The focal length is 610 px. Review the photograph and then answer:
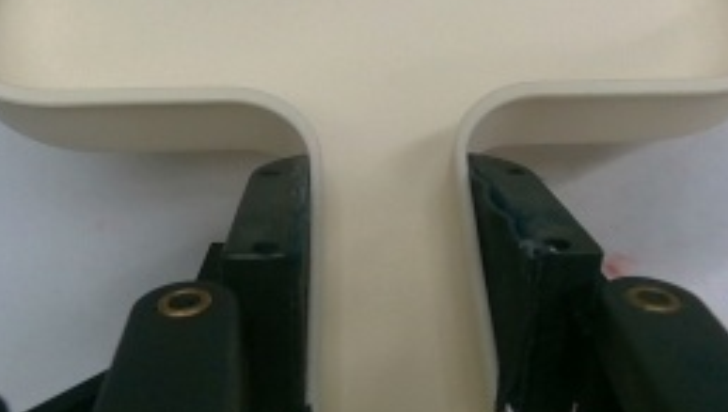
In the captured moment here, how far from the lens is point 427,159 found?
111 mm

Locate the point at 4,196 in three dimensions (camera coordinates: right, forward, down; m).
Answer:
(-0.097, 0.164, -0.003)

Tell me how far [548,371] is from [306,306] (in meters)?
0.03

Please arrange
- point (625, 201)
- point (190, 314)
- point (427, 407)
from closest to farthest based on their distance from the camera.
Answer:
point (190, 314) < point (427, 407) < point (625, 201)

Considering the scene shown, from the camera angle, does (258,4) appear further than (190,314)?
Yes

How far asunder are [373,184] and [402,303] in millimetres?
22

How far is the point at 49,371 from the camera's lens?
14.4 centimetres

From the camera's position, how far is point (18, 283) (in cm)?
15.4

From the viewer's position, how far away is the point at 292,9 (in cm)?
13.2

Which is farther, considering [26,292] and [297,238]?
[26,292]

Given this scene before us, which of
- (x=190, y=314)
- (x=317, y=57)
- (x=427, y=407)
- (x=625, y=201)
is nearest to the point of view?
(x=190, y=314)

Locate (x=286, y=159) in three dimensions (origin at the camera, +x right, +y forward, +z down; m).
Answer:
(-0.013, 0.101, -0.007)

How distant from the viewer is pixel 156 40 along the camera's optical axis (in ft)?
0.42

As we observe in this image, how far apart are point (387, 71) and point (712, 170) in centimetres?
8.9

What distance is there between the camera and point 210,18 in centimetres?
13.0

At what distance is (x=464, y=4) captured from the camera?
0.13 metres

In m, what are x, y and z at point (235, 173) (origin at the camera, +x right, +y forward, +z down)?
(-0.034, 0.163, -0.008)

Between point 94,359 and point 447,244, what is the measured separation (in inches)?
3.74

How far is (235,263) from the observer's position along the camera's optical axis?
0.235ft

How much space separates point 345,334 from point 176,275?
71 mm

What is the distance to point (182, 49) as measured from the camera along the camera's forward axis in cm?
12.6

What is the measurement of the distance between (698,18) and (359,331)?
9.4cm

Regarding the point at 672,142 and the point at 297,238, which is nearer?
the point at 297,238
